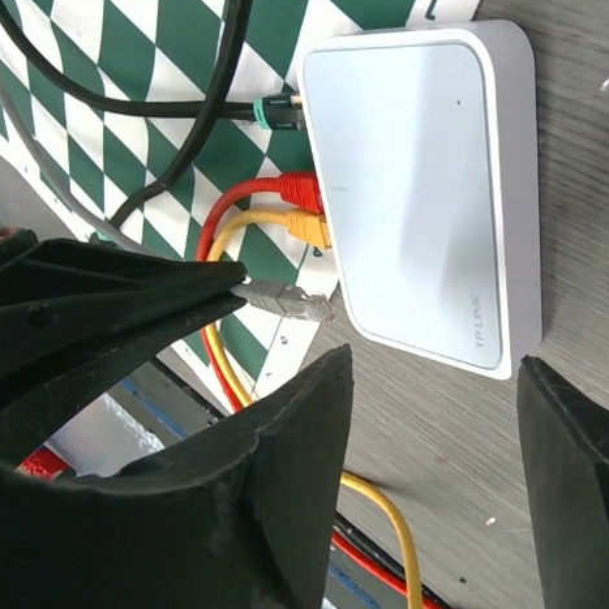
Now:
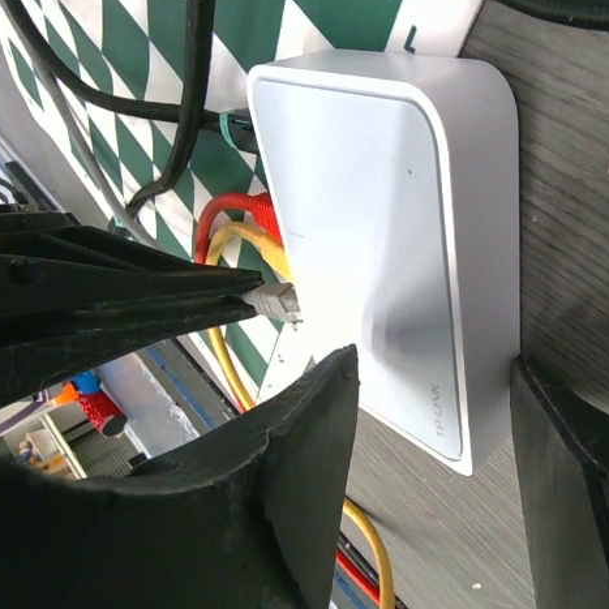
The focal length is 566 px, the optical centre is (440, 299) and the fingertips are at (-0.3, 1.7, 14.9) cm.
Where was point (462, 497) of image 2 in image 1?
[476, 428]
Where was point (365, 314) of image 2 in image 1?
[403, 251]
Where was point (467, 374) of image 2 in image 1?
[508, 282]
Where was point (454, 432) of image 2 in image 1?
[494, 338]
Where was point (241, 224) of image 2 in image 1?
[256, 210]
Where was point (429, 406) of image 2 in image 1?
[469, 319]
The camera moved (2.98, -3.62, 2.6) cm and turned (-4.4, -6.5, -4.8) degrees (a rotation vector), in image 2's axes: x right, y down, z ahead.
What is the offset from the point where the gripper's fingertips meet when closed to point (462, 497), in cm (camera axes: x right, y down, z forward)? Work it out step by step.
Same point in image 1: (476, 428)
Lens distortion: small
Corrected for the turn = (476, 428) rotated by (4.4, 6.5, 4.8) degrees = (531, 390)
Shift in y = 390 - 497 = -107 px
Pixels from centre = 390 - 299 = 91 px
Depth = (focal length * move down - pixels from centre * move ahead) / shift = (566 * (-3.62) - 91 * 2.6) / (-107) = (-2048.92 - 236.6) / (-107) = -2285.52 / (-107) = 21.4 cm
Right of the camera = (x - centre x) * depth / focal length = (462 - 440) * 21.4 / 566 = 0.8 cm
Down from the camera = (y - centre y) * depth / focal length = (497 - 299) * 21.4 / 566 = 7.5 cm
From the fingertips = (right, down, depth) - fingertips = (0.8, 7.5, 21.4) - (-0.3, 1.7, 14.9) = (1.1, 5.8, 6.5) cm
If I closed now, would that point be between the fingertips? no
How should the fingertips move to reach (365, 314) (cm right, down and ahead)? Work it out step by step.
Same point in image 1: (403, 251)
Lens distortion: small
Corrected for the turn = (403, 251) rotated by (4.4, 6.5, 4.8) degrees = (473, 207)
Shift in x = 473 - 365 = 108 px
Pixels from centre = 473 - 440 = 33 px
Depth = (focal length * move right - pixels from centre * move ahead) / shift = (566 * 2.98 - 33 * 2.6) / 108 = (1686.68 - 85.8) / 108 = 1600.88 / 108 = 14.8 cm
Right of the camera = (x - centre x) * depth / focal length = (365 - 440) * 14.8 / 566 = -2.0 cm
Down from the camera = (y - centre y) * depth / focal length = (314 - 299) * 14.8 / 566 = 0.4 cm
From the fingertips = (right, down, depth) - fingertips = (-2.0, 0.4, 14.8) - (-0.3, 1.7, 14.9) = (-1.7, -1.3, -0.1) cm
If I closed now, would that point be between the fingertips? maybe
